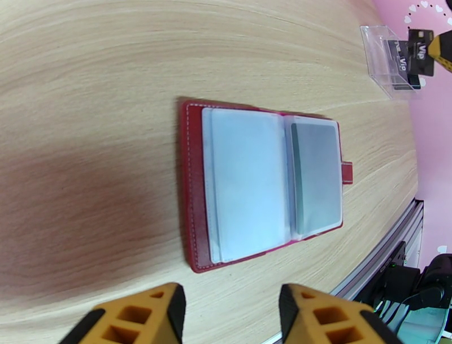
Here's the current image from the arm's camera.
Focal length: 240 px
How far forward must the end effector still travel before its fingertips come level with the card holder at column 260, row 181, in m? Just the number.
0.076
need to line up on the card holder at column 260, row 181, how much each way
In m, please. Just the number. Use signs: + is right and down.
+0.019, -0.011
